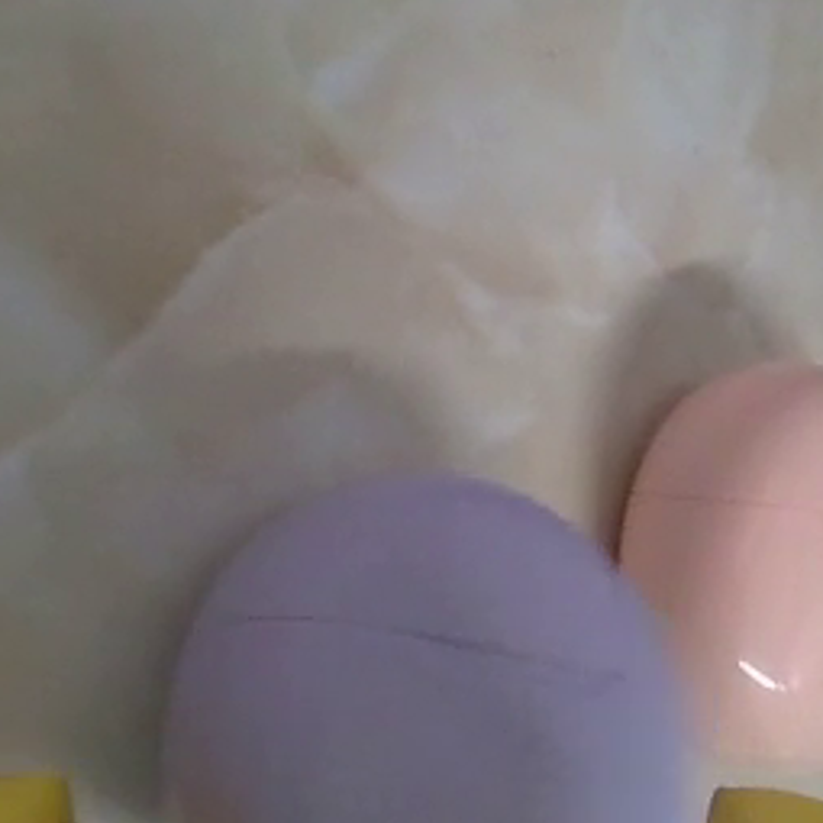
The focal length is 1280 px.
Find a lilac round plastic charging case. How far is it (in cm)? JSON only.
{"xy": [427, 734], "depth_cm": 9.8}
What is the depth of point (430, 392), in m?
0.130
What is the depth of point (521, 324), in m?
0.140
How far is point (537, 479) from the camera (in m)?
0.141
